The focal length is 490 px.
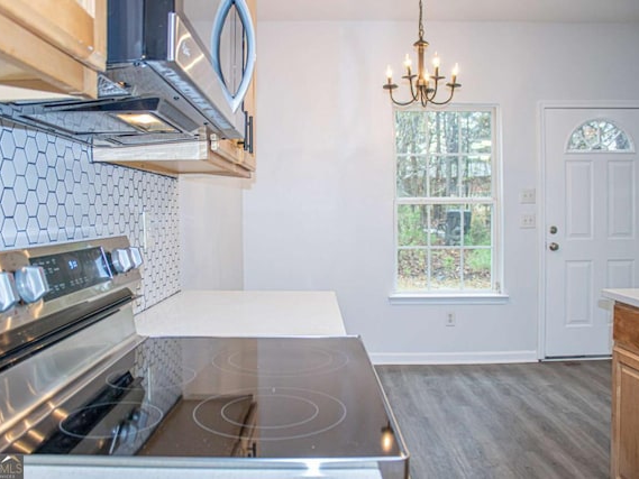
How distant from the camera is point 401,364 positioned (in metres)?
3.81

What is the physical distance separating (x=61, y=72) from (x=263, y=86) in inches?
133

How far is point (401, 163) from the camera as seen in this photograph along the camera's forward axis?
388 cm

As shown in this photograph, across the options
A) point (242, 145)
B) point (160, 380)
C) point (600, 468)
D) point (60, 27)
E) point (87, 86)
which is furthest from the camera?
point (600, 468)

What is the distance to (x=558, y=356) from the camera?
152 inches

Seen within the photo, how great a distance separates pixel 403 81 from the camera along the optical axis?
3.70 meters

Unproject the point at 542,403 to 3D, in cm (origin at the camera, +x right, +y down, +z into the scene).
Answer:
(134, 98, 297)

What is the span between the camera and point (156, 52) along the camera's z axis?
0.65 metres

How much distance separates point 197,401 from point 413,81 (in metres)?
3.36

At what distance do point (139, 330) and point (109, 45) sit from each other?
37.2 inches

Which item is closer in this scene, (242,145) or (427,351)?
(242,145)

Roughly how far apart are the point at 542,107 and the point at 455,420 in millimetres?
2469

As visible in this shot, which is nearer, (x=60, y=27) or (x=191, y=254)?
(x=60, y=27)

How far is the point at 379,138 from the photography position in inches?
148

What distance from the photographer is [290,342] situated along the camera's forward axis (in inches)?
48.9

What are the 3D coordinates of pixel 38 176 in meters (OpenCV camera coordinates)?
(-0.59, -0.13, 1.02)

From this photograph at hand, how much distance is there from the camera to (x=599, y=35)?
3809 millimetres

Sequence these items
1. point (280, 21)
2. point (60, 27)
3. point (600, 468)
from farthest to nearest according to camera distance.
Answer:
point (280, 21) > point (600, 468) > point (60, 27)

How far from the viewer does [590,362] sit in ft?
12.4

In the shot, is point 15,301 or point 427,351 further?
point 427,351

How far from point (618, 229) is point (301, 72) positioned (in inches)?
108

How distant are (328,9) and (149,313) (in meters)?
2.72

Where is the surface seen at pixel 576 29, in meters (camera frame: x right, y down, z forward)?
(1.97, -1.61, 3.80)
